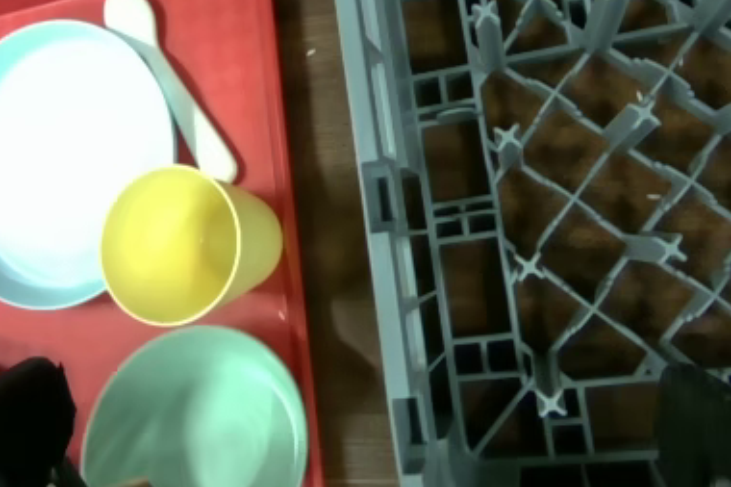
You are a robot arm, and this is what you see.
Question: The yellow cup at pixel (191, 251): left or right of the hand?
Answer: left

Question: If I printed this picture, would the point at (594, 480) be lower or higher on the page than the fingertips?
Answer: The point at (594, 480) is lower in the picture.

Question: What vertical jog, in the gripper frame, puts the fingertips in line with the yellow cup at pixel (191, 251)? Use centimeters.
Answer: For the arm to point straight at the yellow cup at pixel (191, 251), its up/down shift in the end effector's frame is 12.5 centimeters down.

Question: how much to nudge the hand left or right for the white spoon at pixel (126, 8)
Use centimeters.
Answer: Something like 15.1 centimeters to the left.

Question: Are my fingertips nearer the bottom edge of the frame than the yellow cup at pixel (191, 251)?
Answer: Yes.

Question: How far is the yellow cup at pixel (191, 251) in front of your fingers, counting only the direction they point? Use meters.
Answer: About 0.234 meters, forward only.

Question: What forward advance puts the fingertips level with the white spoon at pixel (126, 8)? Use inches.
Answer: The white spoon at pixel (126, 8) is 13.1 inches ahead.

